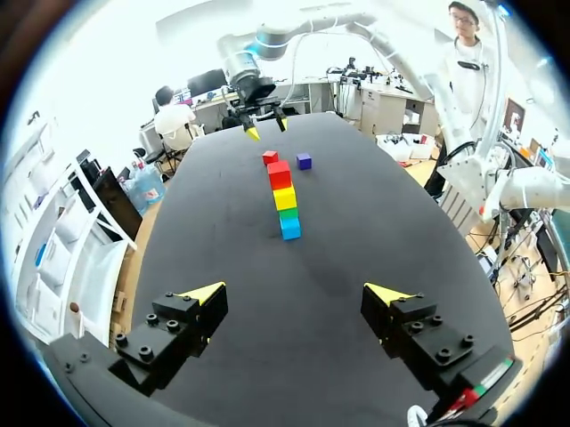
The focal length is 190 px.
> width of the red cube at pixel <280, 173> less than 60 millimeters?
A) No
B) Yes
B) Yes
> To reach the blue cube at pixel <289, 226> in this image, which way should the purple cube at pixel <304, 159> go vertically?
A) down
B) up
A) down
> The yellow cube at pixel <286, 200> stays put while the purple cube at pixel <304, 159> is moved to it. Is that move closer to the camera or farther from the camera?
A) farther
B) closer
B) closer
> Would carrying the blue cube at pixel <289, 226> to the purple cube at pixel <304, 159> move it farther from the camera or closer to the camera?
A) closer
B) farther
B) farther
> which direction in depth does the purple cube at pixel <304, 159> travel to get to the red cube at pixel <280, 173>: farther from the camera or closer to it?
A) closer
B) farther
A) closer
